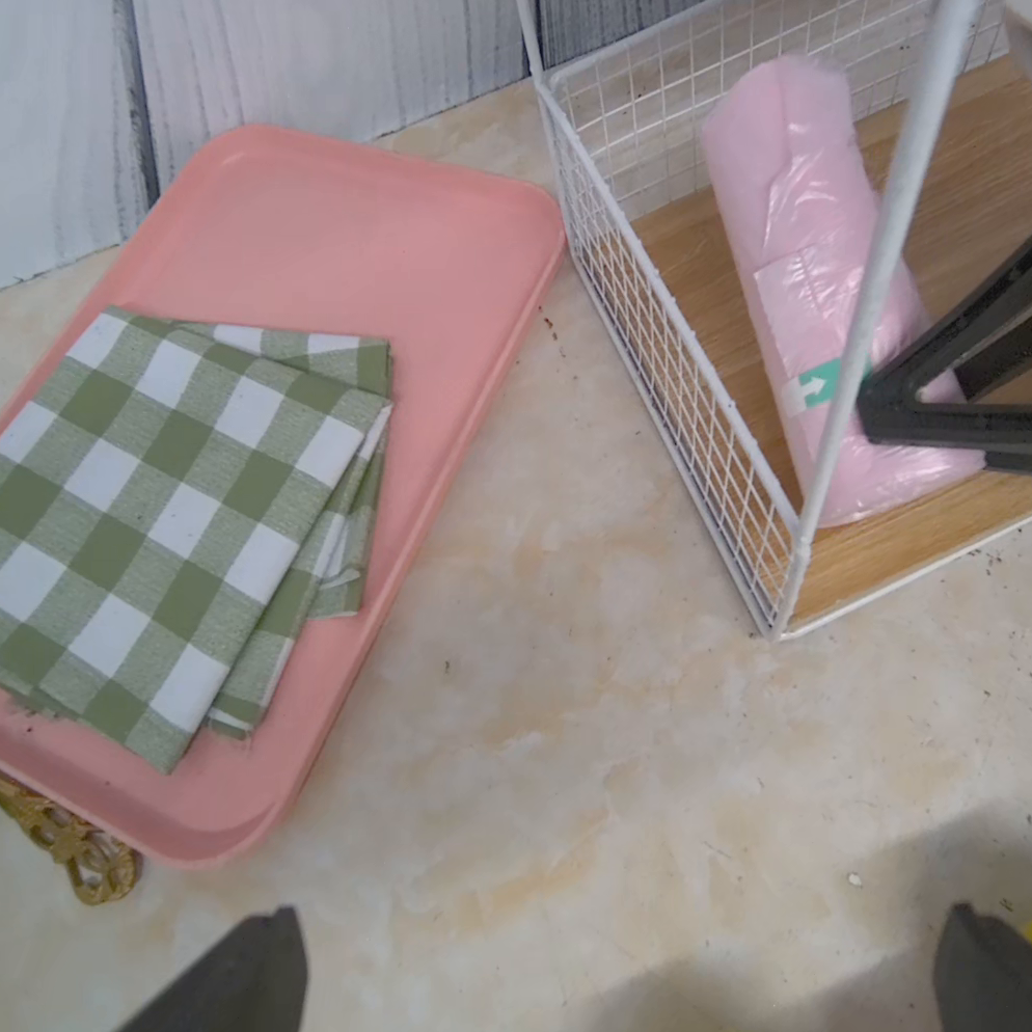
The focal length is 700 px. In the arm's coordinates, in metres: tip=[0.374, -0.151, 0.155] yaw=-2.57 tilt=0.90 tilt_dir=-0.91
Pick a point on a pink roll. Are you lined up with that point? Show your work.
Pink roll: pixel (792, 190)
Spot straight below the gripper: (649, 908)
Error right in the picture ≈ 0.054 m
Error up in the picture ≈ 0.184 m
Picture right, in the arm's axes = (cos(yaw), sin(yaw)) = (cos(-2.57), sin(-2.57)) = (-0.841, -0.541)
Picture up, in the arm's axes = (-sin(yaw), cos(yaw)) = (0.541, -0.841)
Move = error right × picture right + error up × picture up = 0.054 × (-0.841, -0.541) + 0.184 × (0.541, -0.841) = (0.054, -0.184) m
Goal = tip + move = (0.374, -0.151) + (0.054, -0.184) = (0.428, -0.335) m
Length of the move = √(0.054² + (-0.184)²) = 0.192 m
Lined up (within 0.02 m)? 0.192 ≥ 0.02, so no
